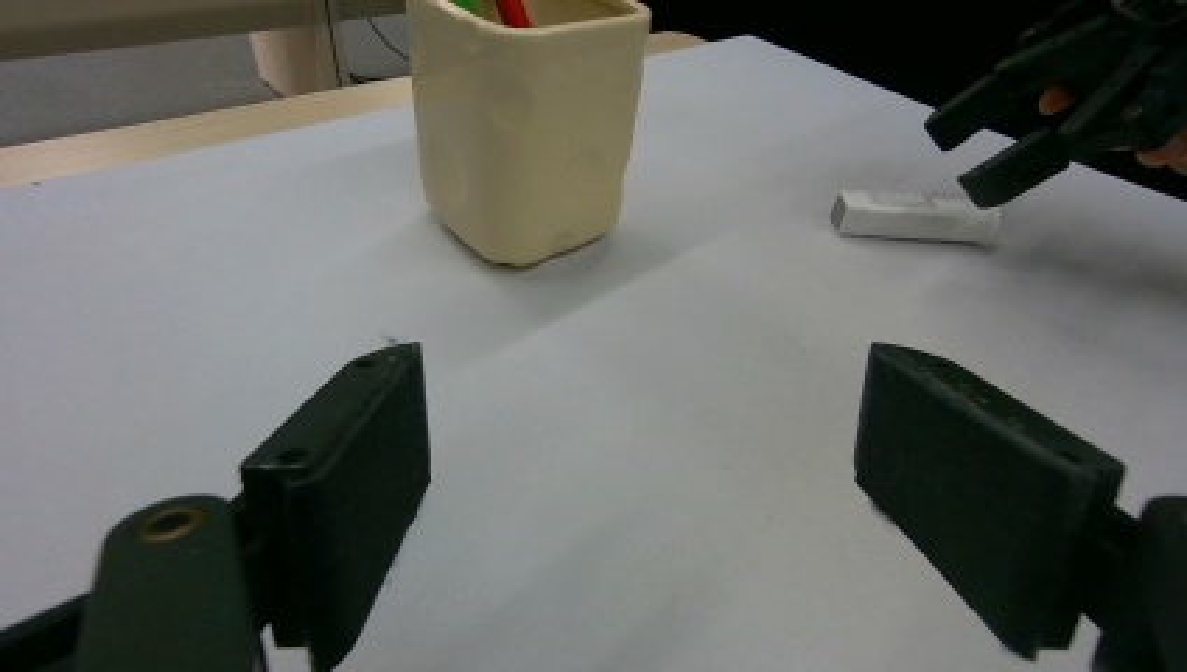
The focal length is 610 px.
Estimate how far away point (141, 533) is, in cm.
6.1
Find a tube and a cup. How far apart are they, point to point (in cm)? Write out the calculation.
Tube: at (914, 217), depth ≈ 34.1 cm
Cup: at (527, 127), depth ≈ 23.7 cm
Gap in the image plane ≈ 20.7 cm
Depth gap = 34.1 − 23.7 = 10.4 cm
Total distance = √(gap in the image plane² + depth gap²) = √(20.7² + 10.4²) = 23.2 cm
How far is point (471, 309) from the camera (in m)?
0.27
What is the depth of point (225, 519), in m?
0.06
